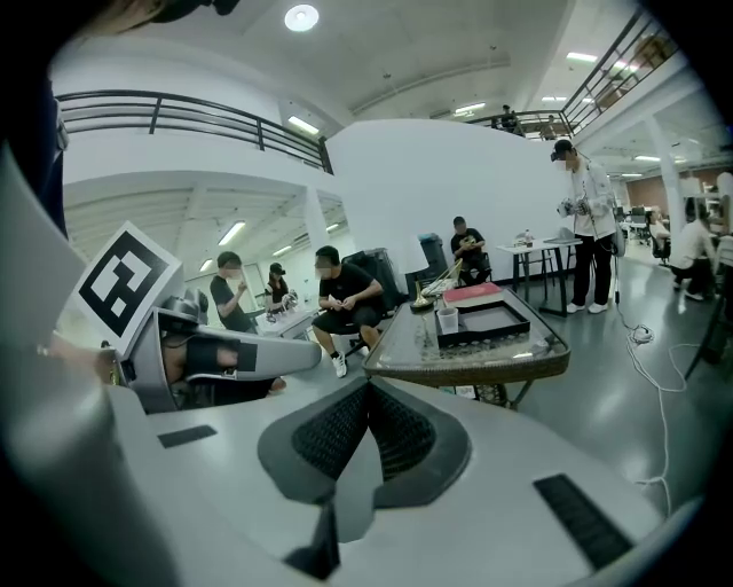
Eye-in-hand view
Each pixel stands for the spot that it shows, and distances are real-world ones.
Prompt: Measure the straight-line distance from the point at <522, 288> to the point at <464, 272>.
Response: 3.4 feet

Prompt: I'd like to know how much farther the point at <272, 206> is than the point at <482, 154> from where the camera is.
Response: 3.7 feet

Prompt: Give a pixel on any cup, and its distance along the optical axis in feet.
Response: <447, 320>, 1.7 feet

